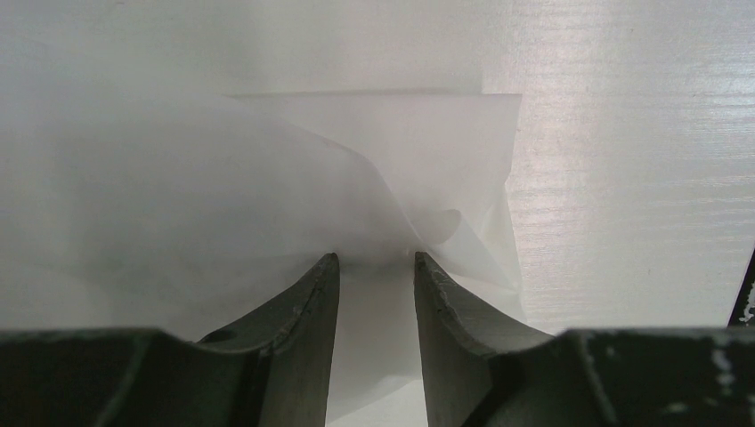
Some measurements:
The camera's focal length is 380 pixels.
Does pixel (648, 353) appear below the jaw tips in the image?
yes
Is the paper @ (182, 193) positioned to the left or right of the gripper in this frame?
left
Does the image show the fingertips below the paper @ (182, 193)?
yes
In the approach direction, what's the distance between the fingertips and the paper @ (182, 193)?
0.017 meters
